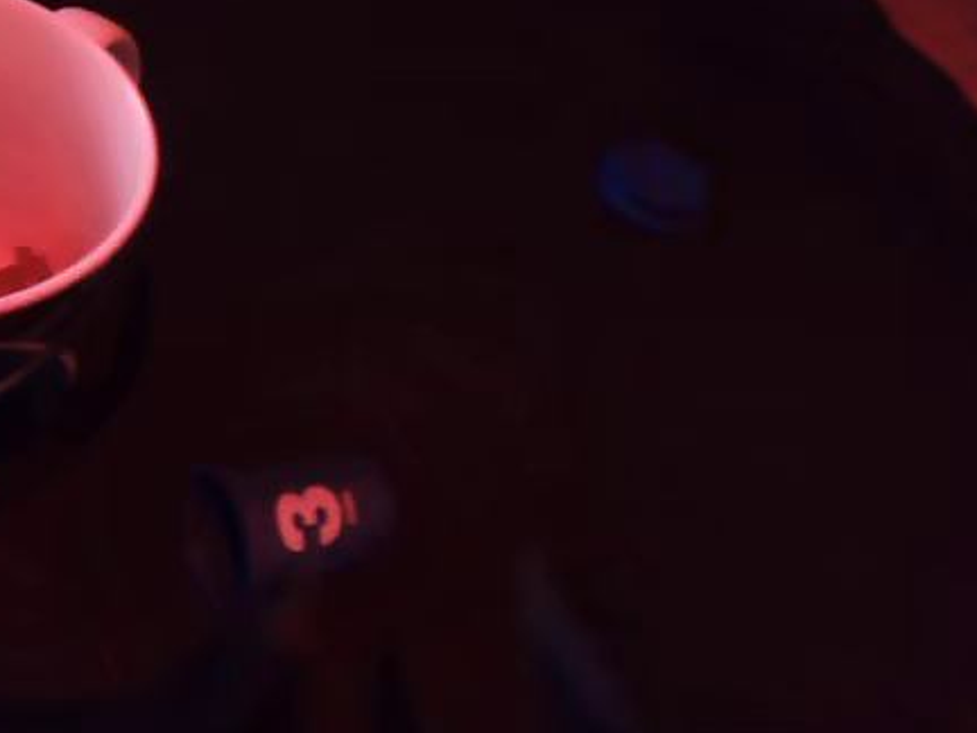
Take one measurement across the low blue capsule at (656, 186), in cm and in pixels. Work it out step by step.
Real size ~ 3.6 cm
Edges: (600, 159), (701, 209)
Apparent size = sqrt((701 - 600)**2 + (209 - 159)**2) = 113 px
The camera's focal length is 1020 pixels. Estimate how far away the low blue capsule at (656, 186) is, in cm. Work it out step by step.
Depth = focal length * real size / apparent size = 1020 * 3.6 / 113 = 32.5 cm
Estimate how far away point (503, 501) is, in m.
0.248
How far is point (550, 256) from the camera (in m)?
0.299
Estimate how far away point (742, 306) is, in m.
0.307
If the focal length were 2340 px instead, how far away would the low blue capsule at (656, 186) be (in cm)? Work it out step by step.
Depth = focal length * real size / apparent size = 2340 * 3.6 / 113 = 74.5 cm
